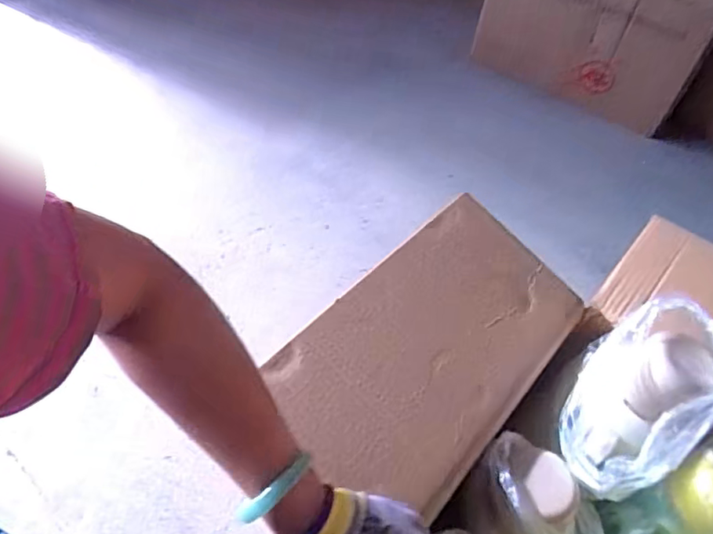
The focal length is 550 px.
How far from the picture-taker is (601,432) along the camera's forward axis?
1.909 feet

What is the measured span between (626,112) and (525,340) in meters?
1.06

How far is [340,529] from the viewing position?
411mm

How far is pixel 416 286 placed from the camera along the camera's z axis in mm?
601

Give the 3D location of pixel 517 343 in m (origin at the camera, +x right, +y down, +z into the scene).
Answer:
(0.178, 0.084, 0.608)

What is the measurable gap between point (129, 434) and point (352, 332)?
487mm

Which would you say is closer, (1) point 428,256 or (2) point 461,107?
(1) point 428,256

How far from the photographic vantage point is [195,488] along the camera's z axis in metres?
0.80

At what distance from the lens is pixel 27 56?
161.4 centimetres

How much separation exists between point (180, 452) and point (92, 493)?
4.91 inches

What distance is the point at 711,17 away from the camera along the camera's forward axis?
119.9 centimetres

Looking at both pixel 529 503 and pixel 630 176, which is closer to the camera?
pixel 529 503

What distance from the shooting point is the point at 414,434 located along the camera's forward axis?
20.70 inches

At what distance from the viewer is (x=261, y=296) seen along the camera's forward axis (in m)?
1.03

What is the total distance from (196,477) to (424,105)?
1115mm

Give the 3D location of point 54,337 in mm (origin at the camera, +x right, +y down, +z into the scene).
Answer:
(-144, 34, 263)

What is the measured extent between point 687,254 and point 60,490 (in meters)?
0.91

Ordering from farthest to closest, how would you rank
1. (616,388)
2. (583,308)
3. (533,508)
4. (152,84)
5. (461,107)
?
(152,84), (461,107), (583,308), (616,388), (533,508)

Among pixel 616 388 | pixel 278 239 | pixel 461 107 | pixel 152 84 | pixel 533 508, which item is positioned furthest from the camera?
pixel 152 84

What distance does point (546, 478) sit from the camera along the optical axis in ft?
1.77

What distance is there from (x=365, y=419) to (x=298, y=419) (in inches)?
2.57

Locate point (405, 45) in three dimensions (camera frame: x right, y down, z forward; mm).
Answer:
(149, -681, 1665)

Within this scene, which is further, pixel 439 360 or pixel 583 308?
pixel 583 308
